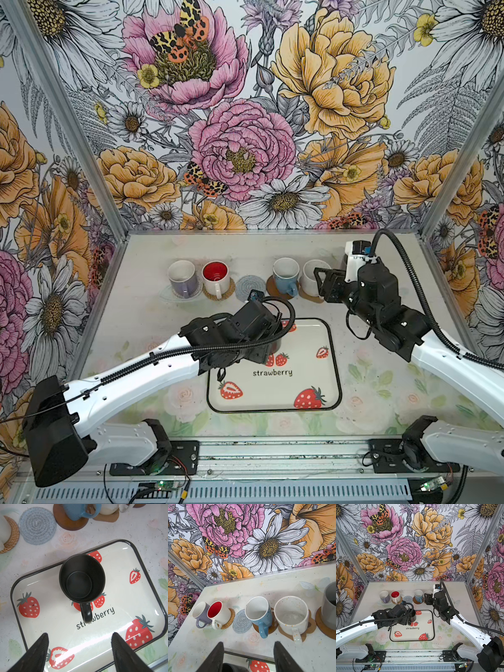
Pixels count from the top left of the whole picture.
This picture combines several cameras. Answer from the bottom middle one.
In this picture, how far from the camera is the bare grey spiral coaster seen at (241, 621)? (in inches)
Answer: Maybe 16.7 in.
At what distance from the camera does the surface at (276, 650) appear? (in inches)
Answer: I'd estimate 3.1 in.
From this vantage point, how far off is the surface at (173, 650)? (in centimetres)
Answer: 49.2 cm, roughly.
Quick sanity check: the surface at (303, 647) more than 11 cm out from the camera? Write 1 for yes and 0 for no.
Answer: 1
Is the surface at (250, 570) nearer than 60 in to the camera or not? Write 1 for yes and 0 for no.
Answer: 1
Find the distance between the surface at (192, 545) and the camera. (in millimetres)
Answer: Approximately 567 mm.
